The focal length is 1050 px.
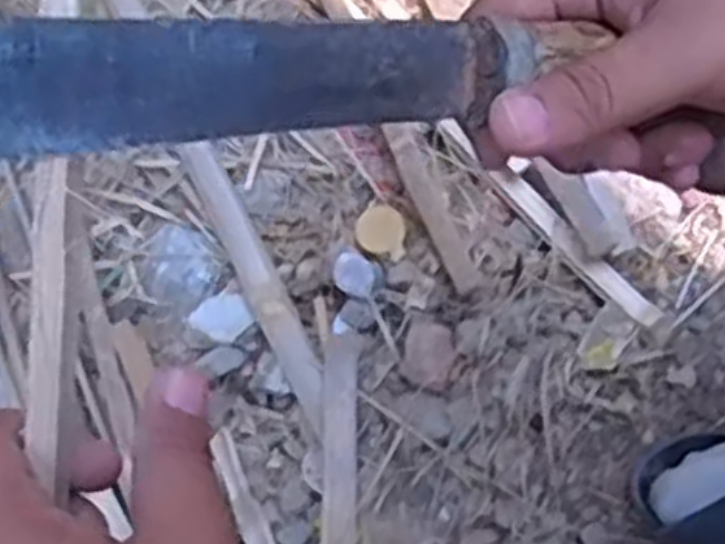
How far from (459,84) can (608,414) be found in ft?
1.56

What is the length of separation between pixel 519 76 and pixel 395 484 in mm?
464

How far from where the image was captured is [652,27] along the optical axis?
0.30m

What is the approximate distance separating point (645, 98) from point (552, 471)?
0.47m

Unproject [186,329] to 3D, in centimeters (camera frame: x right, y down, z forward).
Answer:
(-13.0, 4.3, 78.5)

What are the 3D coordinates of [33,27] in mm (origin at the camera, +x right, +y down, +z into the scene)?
(-81, -60, 267)

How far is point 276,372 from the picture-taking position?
767mm

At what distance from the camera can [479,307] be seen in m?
0.76

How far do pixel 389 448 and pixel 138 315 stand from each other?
222 millimetres

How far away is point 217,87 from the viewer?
0.29 meters

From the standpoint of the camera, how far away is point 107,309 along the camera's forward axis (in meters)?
0.79

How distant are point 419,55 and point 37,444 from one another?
151 mm

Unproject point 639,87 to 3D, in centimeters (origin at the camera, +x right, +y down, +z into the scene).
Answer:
(7.8, -5.1, 29.8)

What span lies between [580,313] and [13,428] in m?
0.54

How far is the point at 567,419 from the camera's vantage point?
0.73 metres

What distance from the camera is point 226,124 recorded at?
0.29 m

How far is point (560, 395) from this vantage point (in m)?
0.73

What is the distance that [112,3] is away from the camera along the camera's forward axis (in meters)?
0.85
